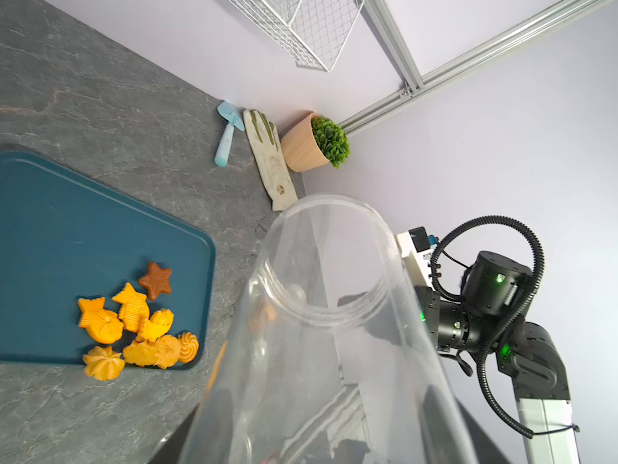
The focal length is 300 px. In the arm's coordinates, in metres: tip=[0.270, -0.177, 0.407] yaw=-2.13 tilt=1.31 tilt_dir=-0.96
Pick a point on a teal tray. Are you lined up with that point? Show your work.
Teal tray: at (28, 258)
Going straight down, the gripper lands at: (320, 403)
Error right in the picture: about -0.032 m
Error up in the picture: about 0.162 m
Picture right, in the arm's axes = (cos(yaw), sin(yaw)) = (cos(-2.13), sin(-2.13)) = (-0.531, -0.848)
Picture up, in the arm's axes = (-sin(yaw), cos(yaw)) = (0.848, -0.531)
Move = error right * picture right + error up * picture up = -0.032 * (-0.531, -0.848) + 0.162 * (0.848, -0.531) = (0.154, -0.059) m
New position = tip + move = (0.270, -0.177) + (0.154, -0.059) = (0.424, -0.236) m
Length of the move = sqrt(0.154^2 + (-0.059)^2) = 0.165 m
Lined up (within 0.02 m)? 0.165 >= 0.02, so no
